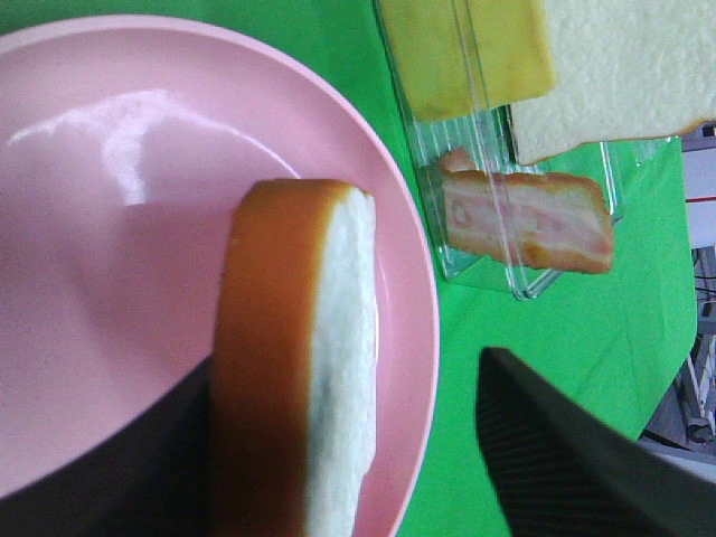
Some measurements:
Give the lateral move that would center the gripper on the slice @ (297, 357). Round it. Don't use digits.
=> left by one centimetre
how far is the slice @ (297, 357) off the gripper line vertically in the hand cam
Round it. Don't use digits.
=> up by three centimetres
